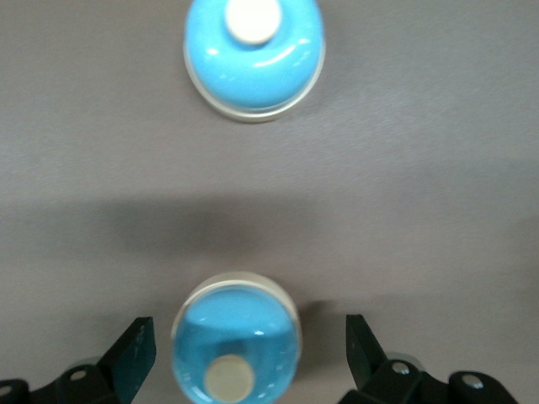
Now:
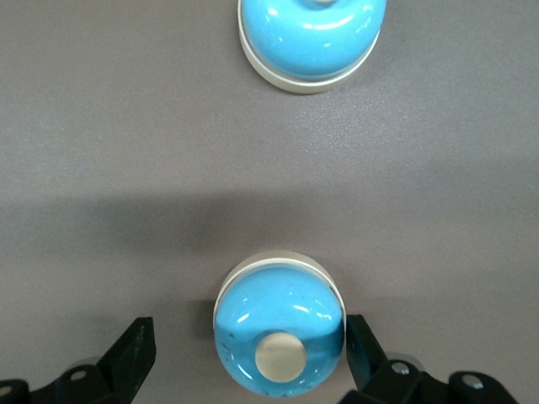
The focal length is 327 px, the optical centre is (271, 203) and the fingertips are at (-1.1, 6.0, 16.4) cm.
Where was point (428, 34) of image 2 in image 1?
[372, 65]
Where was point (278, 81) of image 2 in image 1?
[226, 113]
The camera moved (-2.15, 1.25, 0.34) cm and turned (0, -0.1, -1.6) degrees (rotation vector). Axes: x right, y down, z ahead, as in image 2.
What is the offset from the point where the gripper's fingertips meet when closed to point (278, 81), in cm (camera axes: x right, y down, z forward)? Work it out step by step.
In image 1: (226, 113)
Lens distortion: small
Corrected for the turn = (226, 113) rotated by (0, 0.1, 1.6) degrees = (229, 112)
Shift in x = 229 - 278 = -49 px
Pixels from centre = 229 - 271 = -42 px
Depth = (focal length · move right - pixels from centre · move ahead) / shift = (327 · (-2.15) - (-42) · 0.34) / (-49) = (-703.05 - (-14.28)) / (-49) = -688.77 / (-49) = 14.1 cm
Right of the camera = (x - centre x) · depth / focal length = (278 - 271) · 14.1 / 327 = 0.3 cm
Down from the camera = (y - centre y) · depth / focal length = (81 - 203) · 14.1 / 327 = -5.3 cm
Offset = (right, down, depth) - fingertips = (0.3, -5.3, 14.1) - (-1.1, 6.0, 16.4) = (1.4, -11.3, -2.3) cm
Between the fingers? no
